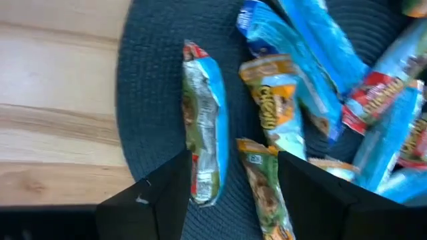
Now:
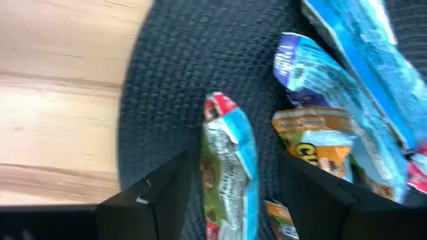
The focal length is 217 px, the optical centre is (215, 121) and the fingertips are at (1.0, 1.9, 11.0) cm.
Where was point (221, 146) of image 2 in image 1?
[197, 81]
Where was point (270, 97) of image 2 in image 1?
[236, 52]
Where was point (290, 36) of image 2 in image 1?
[249, 2]
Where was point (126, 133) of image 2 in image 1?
[123, 79]
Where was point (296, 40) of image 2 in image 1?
[253, 4]
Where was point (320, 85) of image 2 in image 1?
[271, 38]
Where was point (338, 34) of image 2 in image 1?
out of view
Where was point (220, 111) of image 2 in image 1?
[196, 54]
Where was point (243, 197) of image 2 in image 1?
[215, 124]
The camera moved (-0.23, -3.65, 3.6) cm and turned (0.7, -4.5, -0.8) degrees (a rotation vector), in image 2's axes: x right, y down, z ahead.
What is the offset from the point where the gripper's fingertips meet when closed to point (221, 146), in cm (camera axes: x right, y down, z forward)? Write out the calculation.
In image 1: (197, 81)
Lens distortion: small
Corrected for the turn = (197, 81) rotated by (-0.7, 4.5, 0.8) degrees = (215, 84)
Disparity in y = 84 - 146 = -62 px
Pixels from centre = 84 - 121 = -37 px
Depth = (focal length * move down - pixels from centre * move ahead) / disparity = (217 * (-3.65) - (-37) * 3.6) / (-62) = (-792.05 - (-133.2)) / (-62) = -658.85 / (-62) = 10.6 cm
Right of the camera = (x - centre x) * depth / focal length = (221 - 215) * 10.6 / 217 = 0.3 cm
Down from the camera = (y - centre y) * depth / focal length = (146 - 121) * 10.6 / 217 = 1.2 cm
Offset = (right, down, depth) - fingertips = (0.3, 1.2, 10.6) - (1.0, 1.9, 11.0) = (-0.7, -0.7, -0.4) cm
Is that point where the fingertips would close? yes
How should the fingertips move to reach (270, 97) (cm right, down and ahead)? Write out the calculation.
In image 1: (236, 52)
Lens distortion: small
Corrected for the turn = (236, 52) rotated by (-0.7, 4.5, 0.8) degrees = (254, 55)
Disparity in y = 55 - 97 = -42 px
Pixels from centre = 55 - 121 = -66 px
Depth = (focal length * move down - pixels from centre * move ahead) / disparity = (217 * (-3.65) - (-66) * 3.6) / (-42) = (-792.05 - (-237.6)) / (-42) = -554.45 / (-42) = 13.2 cm
Right of the camera = (x - centre x) * depth / focal length = (270 - 215) * 13.2 / 217 = 3.3 cm
Down from the camera = (y - centre y) * depth / focal length = (97 - 121) * 13.2 / 217 = -1.5 cm
Offset = (right, down, depth) - fingertips = (3.3, -1.5, 13.2) - (1.0, 1.9, 11.0) = (2.3, -3.4, 2.2) cm
Is that point where the fingertips would close? no
